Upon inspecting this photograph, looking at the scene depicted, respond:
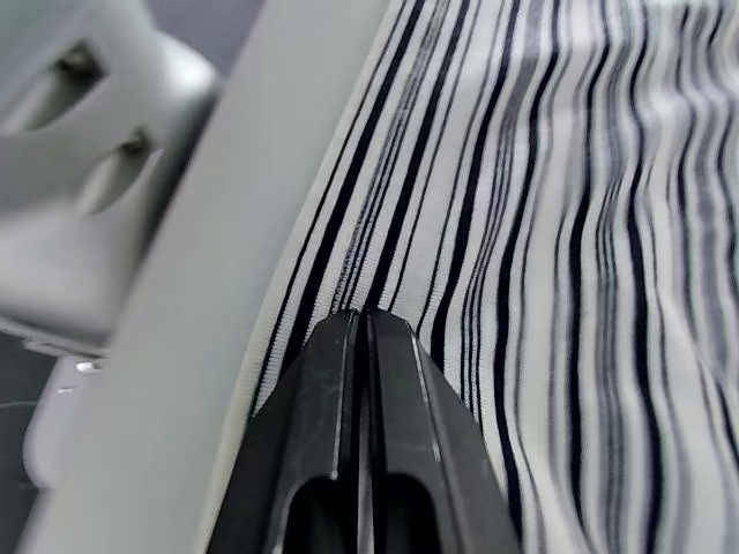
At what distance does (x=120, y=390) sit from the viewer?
124mm

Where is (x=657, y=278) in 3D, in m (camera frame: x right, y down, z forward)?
(0.081, -0.005, 0.097)

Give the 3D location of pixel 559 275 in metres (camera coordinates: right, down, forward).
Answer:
(0.056, -0.006, 0.103)

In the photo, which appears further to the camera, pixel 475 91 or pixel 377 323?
pixel 475 91

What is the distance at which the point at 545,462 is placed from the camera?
0.282 ft

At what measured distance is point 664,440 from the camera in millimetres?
85

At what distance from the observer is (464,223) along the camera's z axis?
0.353 feet

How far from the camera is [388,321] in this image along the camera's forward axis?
82 mm

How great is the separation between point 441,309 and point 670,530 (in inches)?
2.97

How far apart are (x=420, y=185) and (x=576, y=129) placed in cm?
5.6

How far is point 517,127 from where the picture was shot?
0.384 feet

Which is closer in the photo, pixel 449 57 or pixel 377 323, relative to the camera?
pixel 377 323

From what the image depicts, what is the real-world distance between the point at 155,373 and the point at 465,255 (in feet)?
0.362

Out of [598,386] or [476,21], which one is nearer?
[598,386]

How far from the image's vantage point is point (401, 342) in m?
0.074

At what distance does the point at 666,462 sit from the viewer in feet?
0.277

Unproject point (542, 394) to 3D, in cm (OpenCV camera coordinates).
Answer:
(4.5, 2.5, 9.0)

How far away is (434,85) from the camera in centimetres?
12.3

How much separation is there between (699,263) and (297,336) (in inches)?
4.56

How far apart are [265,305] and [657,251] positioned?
0.384 ft

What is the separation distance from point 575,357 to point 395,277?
2.06 inches
